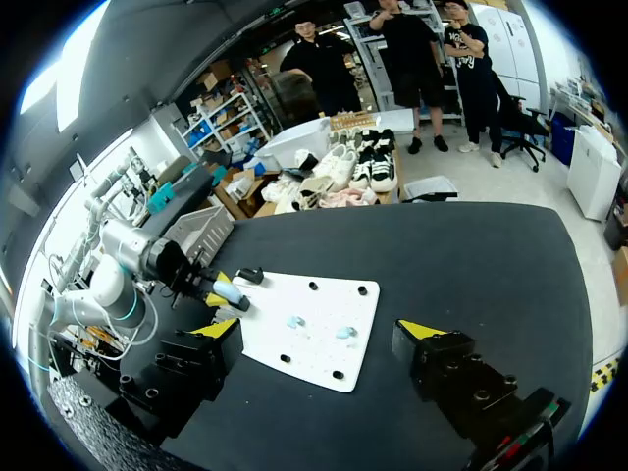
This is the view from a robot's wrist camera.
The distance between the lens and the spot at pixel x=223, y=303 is 0.319 m.
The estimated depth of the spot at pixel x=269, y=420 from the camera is 0.207 m.
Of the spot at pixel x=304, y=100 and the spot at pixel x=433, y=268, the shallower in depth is the spot at pixel x=433, y=268.
